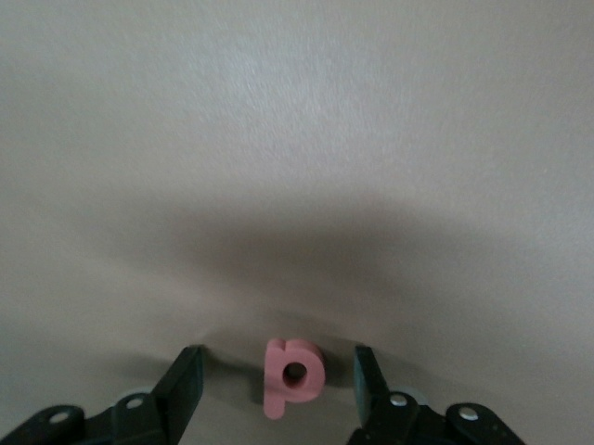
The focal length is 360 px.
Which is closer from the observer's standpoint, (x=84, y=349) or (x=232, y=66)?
(x=232, y=66)

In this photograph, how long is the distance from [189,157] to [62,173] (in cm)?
5.4

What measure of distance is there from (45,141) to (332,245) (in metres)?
0.124

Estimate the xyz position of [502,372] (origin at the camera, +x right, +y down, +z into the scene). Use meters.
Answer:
(0.087, 0.063, 0.153)

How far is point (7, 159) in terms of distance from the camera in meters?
0.146

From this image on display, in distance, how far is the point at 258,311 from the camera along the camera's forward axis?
0.501 feet

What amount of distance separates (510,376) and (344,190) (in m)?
0.108

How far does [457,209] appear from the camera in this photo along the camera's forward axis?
0.143 m

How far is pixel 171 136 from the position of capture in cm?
14.2

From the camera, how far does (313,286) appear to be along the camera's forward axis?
0.150 metres

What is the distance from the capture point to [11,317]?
6.17 inches

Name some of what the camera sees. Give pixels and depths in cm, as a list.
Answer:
- salmon-red letter (293,376): 15.5 cm

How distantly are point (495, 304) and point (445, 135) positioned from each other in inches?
2.86

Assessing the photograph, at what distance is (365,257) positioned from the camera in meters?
0.148

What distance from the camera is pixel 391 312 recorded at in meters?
0.151

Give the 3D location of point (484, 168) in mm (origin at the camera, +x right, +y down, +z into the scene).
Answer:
(72, -23, 140)
